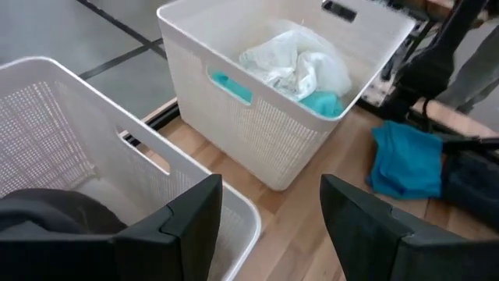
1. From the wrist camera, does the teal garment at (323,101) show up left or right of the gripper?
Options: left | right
right
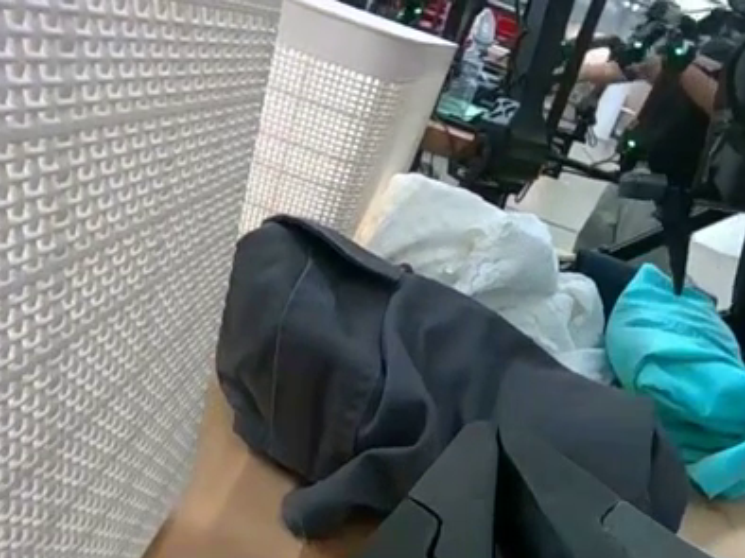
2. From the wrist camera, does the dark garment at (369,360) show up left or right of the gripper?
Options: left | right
left
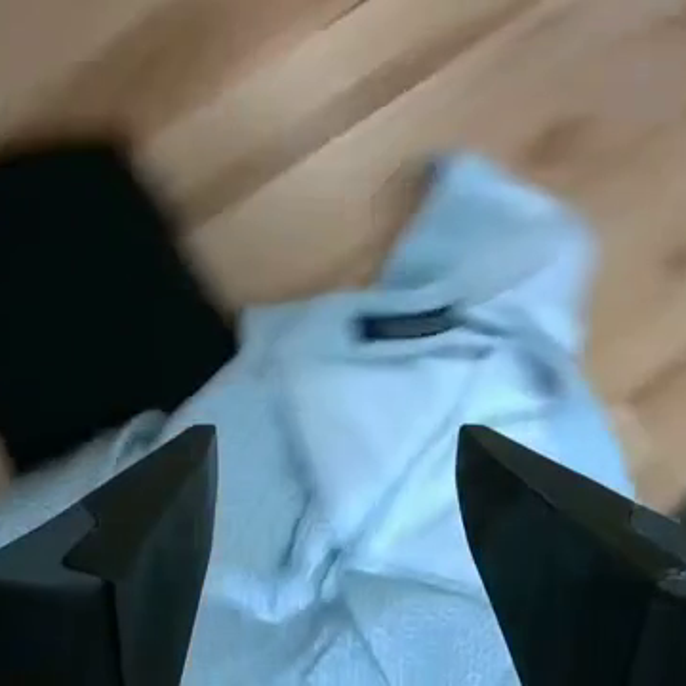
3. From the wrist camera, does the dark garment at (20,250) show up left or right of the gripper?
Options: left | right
left
